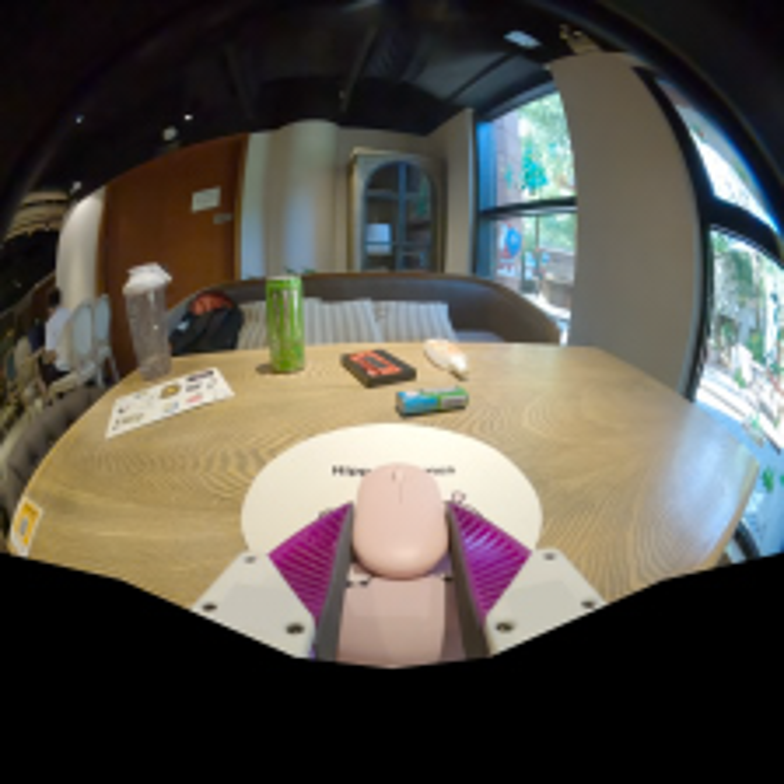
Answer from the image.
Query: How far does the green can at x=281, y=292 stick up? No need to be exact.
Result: It's 14 cm tall.
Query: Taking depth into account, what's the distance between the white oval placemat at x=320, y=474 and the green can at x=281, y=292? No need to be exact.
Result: It comes to 29 cm.
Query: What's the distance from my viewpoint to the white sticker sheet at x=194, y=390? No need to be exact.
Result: Looks like 40 cm.
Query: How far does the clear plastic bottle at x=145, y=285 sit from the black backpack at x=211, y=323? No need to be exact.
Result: It's about 95 cm.
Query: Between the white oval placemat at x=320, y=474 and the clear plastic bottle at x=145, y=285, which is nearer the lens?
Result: Going with the white oval placemat.
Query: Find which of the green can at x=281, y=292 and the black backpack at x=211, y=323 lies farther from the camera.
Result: The black backpack lies farther out.
